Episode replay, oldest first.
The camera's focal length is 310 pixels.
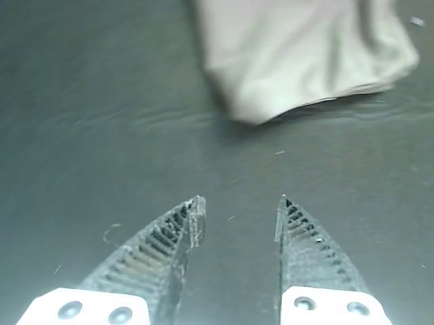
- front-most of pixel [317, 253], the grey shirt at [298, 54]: pixel [317, 253]
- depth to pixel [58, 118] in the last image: 275 mm
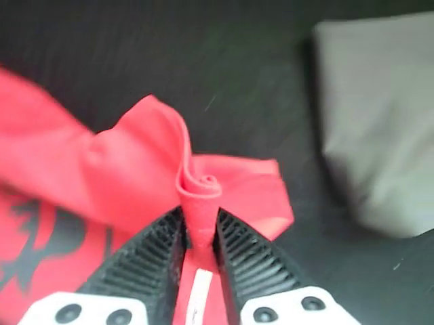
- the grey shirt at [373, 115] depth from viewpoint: 221 mm
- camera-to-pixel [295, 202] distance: 233 mm
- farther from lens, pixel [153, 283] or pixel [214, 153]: pixel [214, 153]
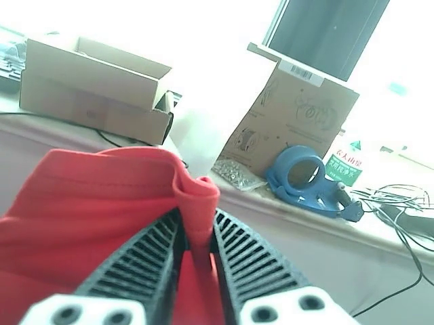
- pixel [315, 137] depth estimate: 533 mm
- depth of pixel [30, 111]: 419 mm
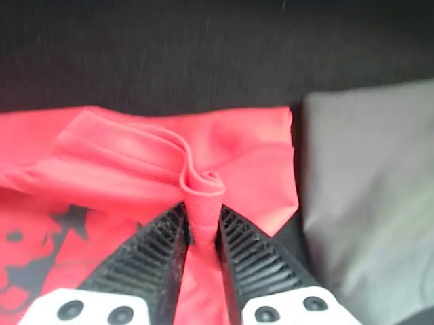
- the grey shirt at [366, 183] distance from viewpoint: 218 mm
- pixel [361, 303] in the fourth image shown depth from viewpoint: 203 mm
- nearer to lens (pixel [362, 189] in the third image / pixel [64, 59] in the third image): pixel [64, 59] in the third image
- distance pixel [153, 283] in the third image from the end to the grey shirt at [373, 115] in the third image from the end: 198 mm
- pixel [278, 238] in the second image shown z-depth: 230 mm
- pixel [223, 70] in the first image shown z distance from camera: 286 mm
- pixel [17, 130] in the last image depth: 211 mm
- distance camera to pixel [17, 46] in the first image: 268 mm
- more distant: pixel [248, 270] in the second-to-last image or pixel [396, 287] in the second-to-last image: pixel [396, 287] in the second-to-last image
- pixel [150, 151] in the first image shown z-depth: 284 mm
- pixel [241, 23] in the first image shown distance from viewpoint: 286 mm
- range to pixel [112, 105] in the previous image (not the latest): 428 mm
